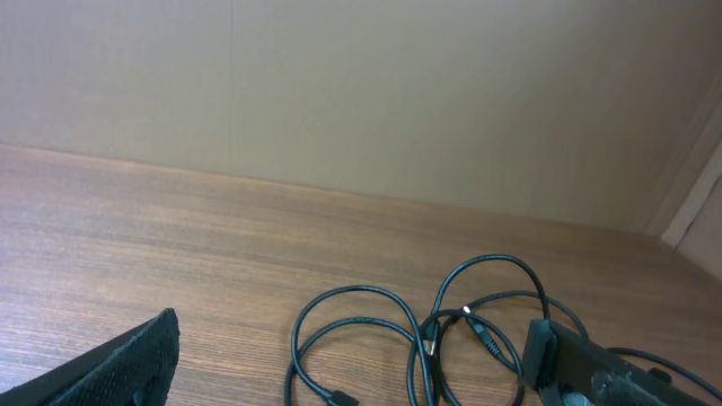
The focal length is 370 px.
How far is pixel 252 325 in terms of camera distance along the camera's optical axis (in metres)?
0.337

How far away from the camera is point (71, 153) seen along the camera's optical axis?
0.628m

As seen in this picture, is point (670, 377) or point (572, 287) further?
point (572, 287)

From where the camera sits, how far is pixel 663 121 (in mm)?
559

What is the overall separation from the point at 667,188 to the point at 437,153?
1.282 ft

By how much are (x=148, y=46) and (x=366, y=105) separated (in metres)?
0.344

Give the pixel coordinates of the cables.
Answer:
(355,289)

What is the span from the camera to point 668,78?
53.3 cm

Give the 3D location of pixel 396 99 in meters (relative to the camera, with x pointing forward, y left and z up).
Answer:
(0.568, -0.061, 0.159)

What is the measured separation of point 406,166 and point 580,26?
316 mm

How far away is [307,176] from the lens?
2.070 ft

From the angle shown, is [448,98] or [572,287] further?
[448,98]

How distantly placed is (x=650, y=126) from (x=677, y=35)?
129mm

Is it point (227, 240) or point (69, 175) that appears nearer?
point (227, 240)

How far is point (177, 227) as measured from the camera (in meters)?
0.466

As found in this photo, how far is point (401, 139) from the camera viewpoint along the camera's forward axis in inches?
23.43

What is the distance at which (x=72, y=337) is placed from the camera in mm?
299

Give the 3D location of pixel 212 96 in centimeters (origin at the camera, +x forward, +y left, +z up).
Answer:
(58.1, 23.0, 16.8)
